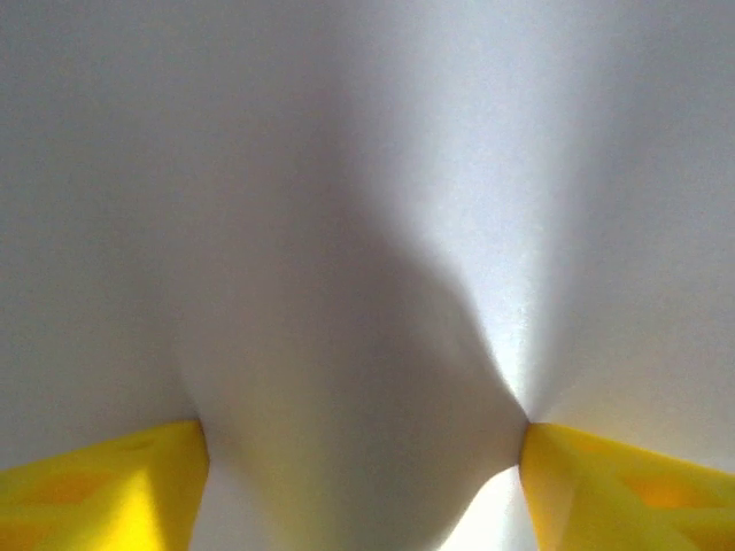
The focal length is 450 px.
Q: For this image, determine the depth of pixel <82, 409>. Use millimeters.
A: 90 millimeters or so.
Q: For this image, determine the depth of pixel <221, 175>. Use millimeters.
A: 71 millimeters or so.
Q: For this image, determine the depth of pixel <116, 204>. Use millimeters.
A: 73 millimeters or so.
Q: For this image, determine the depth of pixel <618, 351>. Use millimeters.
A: 83 millimeters or so.
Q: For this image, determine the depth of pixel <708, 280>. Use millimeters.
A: 77 millimeters or so.
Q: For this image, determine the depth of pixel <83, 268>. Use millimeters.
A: 78 millimeters or so.
